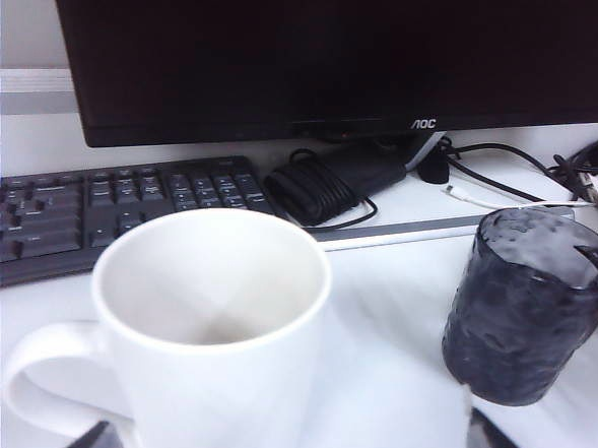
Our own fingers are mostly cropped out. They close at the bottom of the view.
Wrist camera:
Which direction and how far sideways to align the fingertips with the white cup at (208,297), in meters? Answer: 0.047 m to the left.
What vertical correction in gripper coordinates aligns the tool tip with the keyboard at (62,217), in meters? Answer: 0.072 m down.
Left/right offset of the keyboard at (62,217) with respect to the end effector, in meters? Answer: 0.198 m to the left.
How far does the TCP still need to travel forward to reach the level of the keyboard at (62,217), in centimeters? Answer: 24.9 cm.
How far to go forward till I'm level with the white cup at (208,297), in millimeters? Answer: 102 mm.
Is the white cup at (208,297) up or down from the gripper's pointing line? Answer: Down.
